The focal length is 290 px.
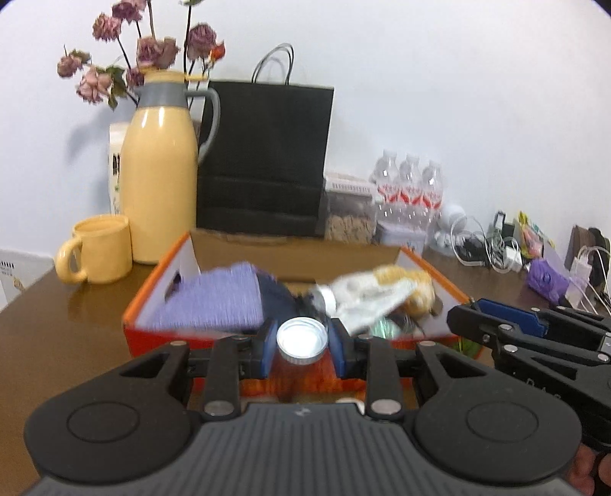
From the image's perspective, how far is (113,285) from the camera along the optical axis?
13.40 inches

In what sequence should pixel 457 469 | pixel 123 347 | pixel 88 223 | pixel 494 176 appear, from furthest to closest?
pixel 494 176, pixel 88 223, pixel 123 347, pixel 457 469

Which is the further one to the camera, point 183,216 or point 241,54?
point 241,54

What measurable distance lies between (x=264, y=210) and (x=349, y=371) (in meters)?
0.489

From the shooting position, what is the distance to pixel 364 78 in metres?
0.575

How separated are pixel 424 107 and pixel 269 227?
0.493m

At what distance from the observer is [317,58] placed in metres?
0.552

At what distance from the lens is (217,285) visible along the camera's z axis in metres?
0.275

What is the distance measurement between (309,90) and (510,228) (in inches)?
26.57

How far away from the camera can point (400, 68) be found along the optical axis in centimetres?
56.6

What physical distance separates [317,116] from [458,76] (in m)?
0.454

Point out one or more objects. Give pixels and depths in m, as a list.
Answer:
- orange box [134, 332]: 0.172 m
- silver-lidded jar [303, 339]: 0.142 m

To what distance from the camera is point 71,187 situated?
598 mm

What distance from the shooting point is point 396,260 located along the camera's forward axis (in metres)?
0.440

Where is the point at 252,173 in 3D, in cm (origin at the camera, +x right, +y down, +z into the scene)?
(-10.0, -16.0, 53.7)

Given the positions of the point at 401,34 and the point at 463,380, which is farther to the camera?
the point at 401,34

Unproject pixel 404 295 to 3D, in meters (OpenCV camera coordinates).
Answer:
(0.103, 0.041, 0.277)

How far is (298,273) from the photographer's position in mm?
427
